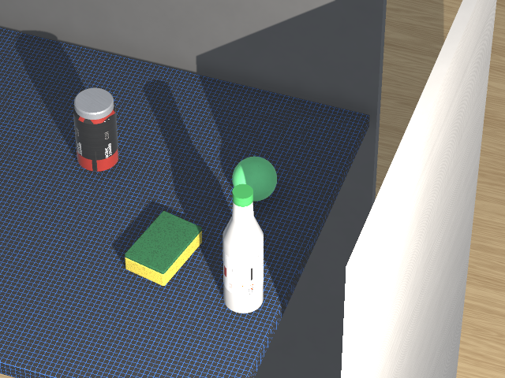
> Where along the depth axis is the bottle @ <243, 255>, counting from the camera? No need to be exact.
Approx. 3.0 metres
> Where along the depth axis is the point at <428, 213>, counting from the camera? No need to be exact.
Approx. 3.0 metres
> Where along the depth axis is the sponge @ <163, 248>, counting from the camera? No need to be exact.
Approx. 3.2 metres
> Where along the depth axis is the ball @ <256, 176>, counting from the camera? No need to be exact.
Approx. 3.2 metres
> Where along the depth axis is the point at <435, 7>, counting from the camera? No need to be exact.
Approx. 4.9 metres
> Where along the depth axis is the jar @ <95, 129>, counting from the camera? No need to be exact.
Approx. 3.2 metres
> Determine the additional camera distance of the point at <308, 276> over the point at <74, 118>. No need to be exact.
Approx. 0.5 metres
